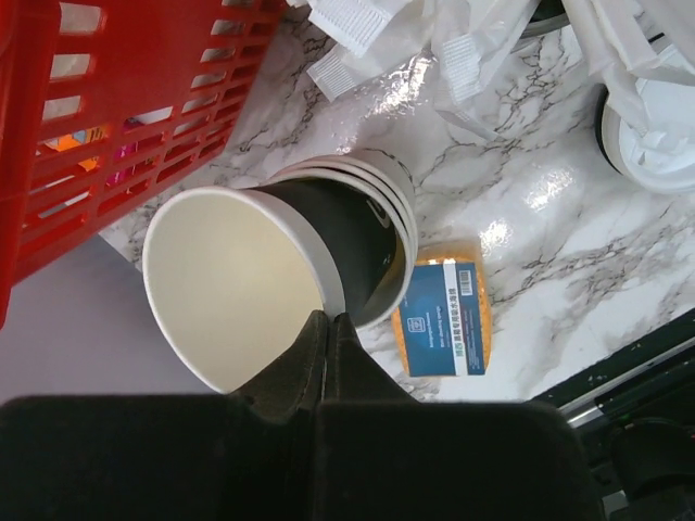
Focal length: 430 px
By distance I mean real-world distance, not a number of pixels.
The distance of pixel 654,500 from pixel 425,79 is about 31.7 cm.
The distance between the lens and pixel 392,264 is 21.5 cm.
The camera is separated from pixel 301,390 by 7.9 cm.
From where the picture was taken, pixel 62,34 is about 12.7 cm away.
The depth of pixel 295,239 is 13.6 cm.
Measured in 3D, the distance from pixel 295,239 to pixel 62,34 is 9.3 cm.
